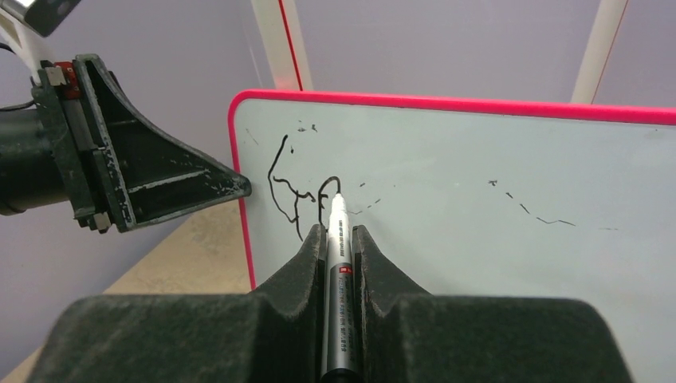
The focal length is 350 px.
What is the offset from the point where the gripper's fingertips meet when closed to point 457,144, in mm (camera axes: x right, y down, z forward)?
(61, -53, 31)

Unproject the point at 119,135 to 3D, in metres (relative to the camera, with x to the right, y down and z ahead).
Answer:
(-0.133, -0.036, 0.203)

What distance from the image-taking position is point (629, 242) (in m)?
0.15

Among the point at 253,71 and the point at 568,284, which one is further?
the point at 253,71

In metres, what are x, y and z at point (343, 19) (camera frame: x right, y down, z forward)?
(-0.001, -0.292, 0.570)

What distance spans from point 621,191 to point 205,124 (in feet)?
2.12

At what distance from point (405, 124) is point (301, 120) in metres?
0.07

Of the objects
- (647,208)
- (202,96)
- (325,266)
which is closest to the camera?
(325,266)

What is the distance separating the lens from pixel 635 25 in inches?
15.50

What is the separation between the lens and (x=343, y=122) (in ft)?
0.69

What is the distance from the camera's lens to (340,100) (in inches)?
8.15

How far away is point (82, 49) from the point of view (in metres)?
0.46

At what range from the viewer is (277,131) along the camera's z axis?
23.8 cm

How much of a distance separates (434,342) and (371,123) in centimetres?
17.8

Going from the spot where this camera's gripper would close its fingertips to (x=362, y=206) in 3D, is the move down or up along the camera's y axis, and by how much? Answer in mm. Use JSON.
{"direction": "up", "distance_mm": 20}

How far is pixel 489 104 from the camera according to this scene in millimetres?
167

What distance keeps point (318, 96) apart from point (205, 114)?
50.7 cm

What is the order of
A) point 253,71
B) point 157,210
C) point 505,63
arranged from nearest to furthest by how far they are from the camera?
point 157,210, point 505,63, point 253,71

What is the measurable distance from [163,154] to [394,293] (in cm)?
19.2

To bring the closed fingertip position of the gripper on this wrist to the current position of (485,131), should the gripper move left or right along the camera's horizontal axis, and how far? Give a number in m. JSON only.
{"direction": "right", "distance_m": 0.072}

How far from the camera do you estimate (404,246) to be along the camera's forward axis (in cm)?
21.5

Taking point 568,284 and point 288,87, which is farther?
point 288,87

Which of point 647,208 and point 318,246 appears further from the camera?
point 647,208

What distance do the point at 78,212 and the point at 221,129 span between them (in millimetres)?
523

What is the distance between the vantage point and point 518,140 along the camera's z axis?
0.538ft

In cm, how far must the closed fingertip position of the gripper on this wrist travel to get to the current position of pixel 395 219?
7.3

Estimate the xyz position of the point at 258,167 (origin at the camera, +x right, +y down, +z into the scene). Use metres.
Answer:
(-0.064, -0.021, 0.257)
